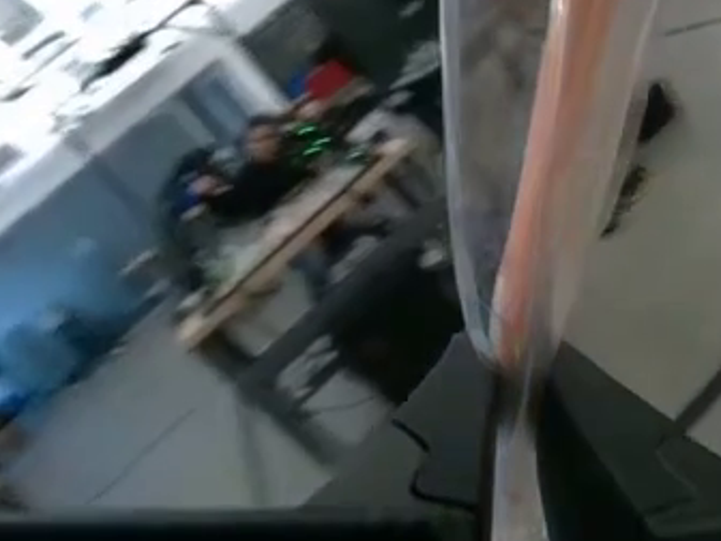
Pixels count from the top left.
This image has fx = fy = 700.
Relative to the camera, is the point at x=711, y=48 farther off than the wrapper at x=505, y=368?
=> yes
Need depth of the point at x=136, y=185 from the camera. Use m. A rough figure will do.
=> ~4.2 m
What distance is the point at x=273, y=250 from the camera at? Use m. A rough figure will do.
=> ~2.9 m
